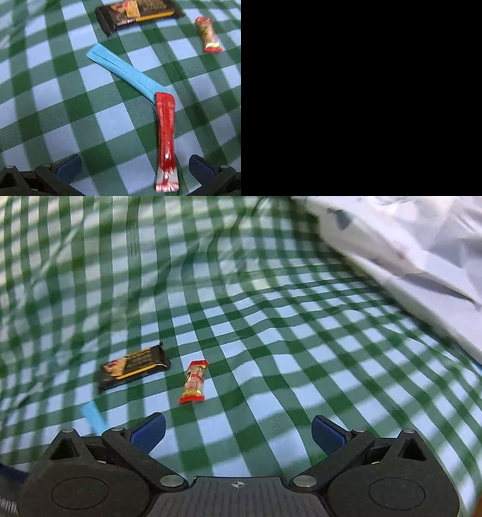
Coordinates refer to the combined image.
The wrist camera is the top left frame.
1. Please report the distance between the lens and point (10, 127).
15.9 centimeters
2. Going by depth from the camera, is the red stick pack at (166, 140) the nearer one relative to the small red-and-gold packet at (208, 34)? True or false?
True
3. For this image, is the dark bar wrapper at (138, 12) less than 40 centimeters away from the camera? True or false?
True
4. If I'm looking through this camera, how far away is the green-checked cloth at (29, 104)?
16.9 centimeters
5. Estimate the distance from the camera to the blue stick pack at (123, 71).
18.3 centimeters
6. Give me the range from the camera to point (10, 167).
8.0 centimeters
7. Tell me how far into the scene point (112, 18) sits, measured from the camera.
19.6 centimeters
